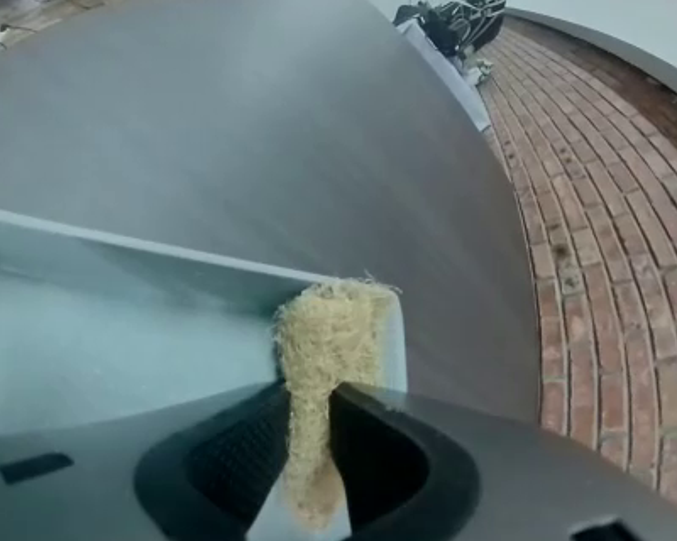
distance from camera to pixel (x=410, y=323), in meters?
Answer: 0.188 meters
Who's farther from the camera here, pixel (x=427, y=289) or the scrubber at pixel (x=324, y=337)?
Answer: pixel (x=427, y=289)
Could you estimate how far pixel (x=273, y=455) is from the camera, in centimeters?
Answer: 9.2 centimeters
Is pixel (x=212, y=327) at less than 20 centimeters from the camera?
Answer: yes
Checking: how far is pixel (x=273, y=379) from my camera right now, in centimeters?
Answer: 10.9 centimeters
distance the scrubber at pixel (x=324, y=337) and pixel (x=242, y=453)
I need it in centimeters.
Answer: 5.4 centimeters
